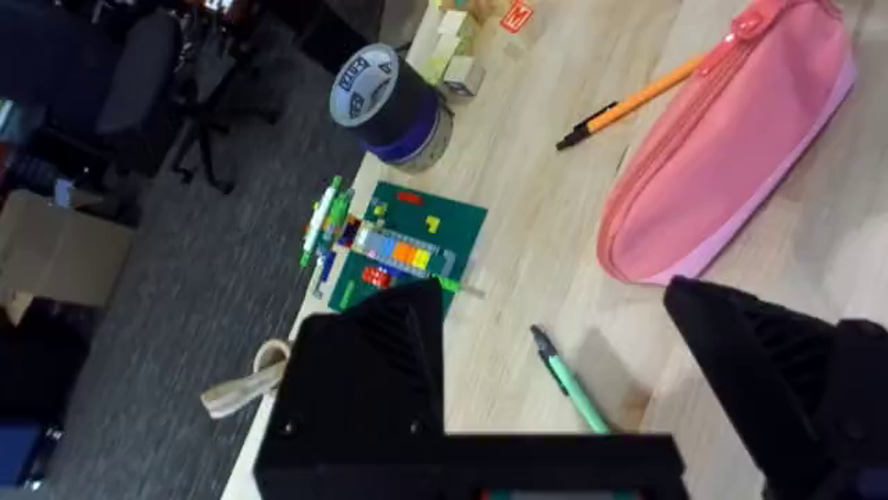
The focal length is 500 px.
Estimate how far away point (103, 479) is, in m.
2.37
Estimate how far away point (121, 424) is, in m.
2.41
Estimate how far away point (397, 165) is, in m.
0.57
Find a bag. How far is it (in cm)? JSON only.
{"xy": [766, 89], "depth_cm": 32.4}
